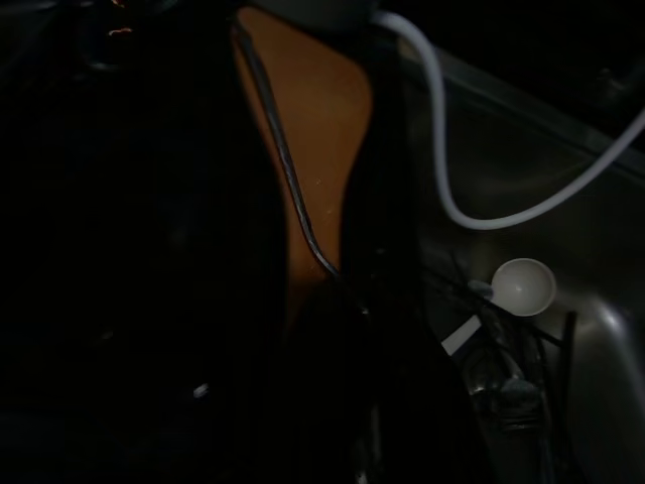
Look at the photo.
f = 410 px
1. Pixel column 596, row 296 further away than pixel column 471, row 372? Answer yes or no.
Yes
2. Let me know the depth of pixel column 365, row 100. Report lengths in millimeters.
About 151 millimeters
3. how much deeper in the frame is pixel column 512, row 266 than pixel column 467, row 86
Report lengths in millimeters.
About 170 millimeters
